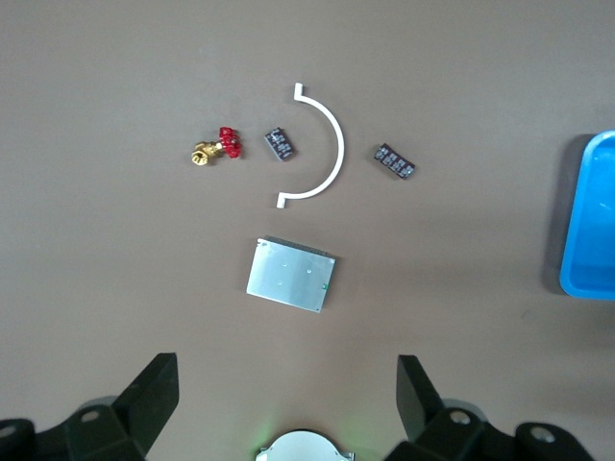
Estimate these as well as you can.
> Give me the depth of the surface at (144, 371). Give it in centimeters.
13
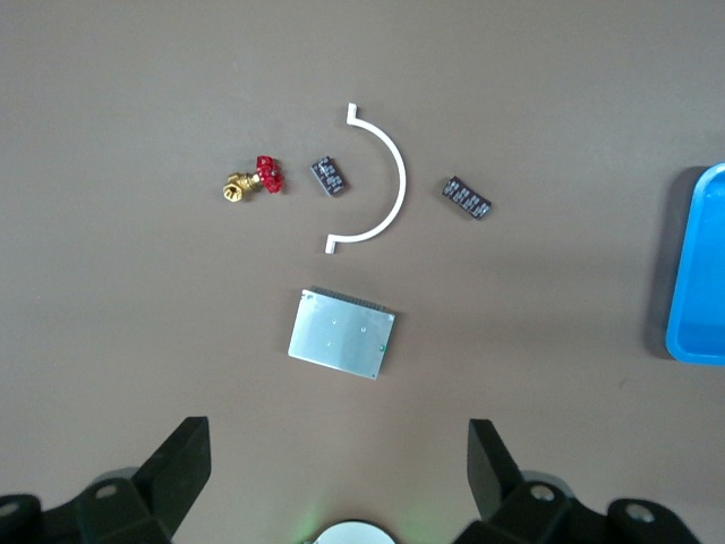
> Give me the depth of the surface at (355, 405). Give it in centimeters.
66
